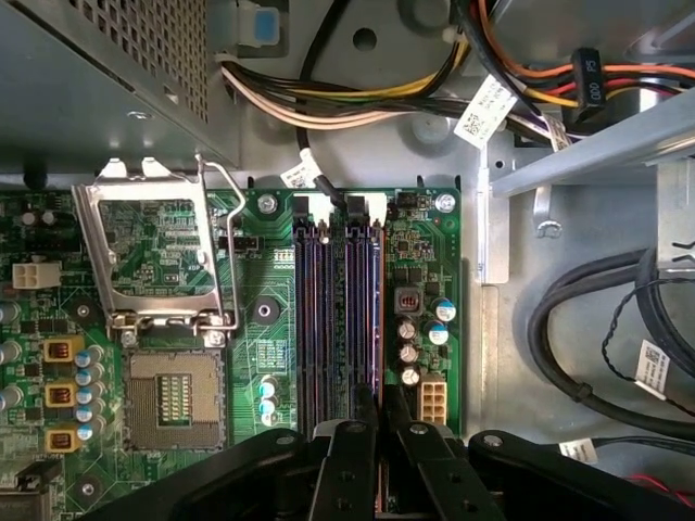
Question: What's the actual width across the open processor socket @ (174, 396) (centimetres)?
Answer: 4 cm

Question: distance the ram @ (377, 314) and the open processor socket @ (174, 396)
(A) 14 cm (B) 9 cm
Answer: (B)

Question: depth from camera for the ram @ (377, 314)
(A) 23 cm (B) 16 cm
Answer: (B)

